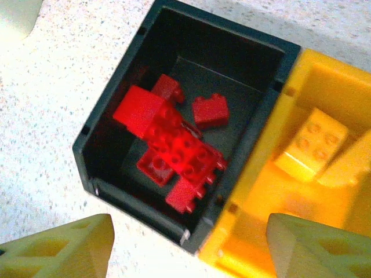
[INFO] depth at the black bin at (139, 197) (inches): 8.1
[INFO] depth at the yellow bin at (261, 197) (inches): 8.6
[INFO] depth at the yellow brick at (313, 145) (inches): 7.2
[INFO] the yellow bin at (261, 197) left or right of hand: right
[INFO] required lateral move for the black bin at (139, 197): left
